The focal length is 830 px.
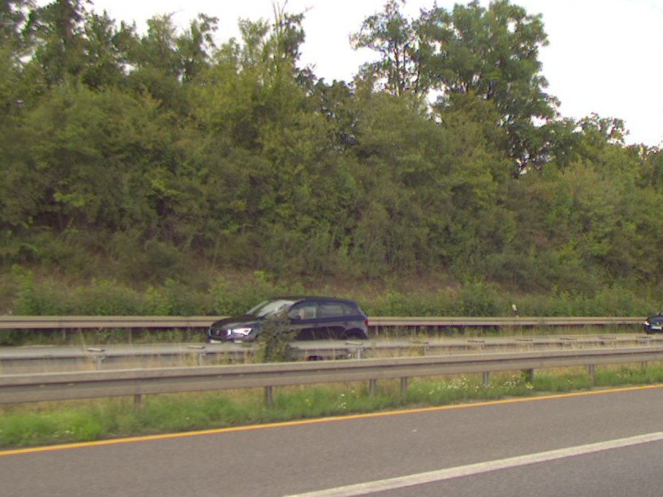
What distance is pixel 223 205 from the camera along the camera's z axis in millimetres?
30733

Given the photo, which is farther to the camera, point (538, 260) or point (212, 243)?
point (538, 260)

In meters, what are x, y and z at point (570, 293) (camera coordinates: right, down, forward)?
(11.34, 2.05, 39.38)

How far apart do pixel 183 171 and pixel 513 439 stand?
2301cm

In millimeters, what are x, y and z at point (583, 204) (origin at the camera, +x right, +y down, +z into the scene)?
(14519, -2407, 47978)

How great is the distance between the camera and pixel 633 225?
46.4 meters

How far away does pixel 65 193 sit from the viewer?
1026 inches

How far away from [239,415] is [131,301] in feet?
49.0

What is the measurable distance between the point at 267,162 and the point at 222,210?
276 centimetres

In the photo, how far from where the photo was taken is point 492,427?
10236mm

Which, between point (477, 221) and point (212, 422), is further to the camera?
point (477, 221)

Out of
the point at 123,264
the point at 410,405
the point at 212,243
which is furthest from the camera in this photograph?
the point at 212,243

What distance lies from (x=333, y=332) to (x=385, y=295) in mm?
13561

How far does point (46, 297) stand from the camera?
23382mm

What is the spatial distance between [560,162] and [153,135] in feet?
114

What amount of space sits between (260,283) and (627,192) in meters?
29.4

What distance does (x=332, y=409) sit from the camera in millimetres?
11815

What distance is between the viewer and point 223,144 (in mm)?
32373

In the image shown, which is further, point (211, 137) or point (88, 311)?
point (211, 137)

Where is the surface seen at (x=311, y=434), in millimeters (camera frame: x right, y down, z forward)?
(-240, 2132, 9828)

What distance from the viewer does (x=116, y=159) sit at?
94.7 feet

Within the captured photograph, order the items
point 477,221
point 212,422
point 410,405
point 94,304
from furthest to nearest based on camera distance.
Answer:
point 477,221 > point 94,304 > point 410,405 > point 212,422

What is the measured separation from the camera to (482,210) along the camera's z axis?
40.6 metres
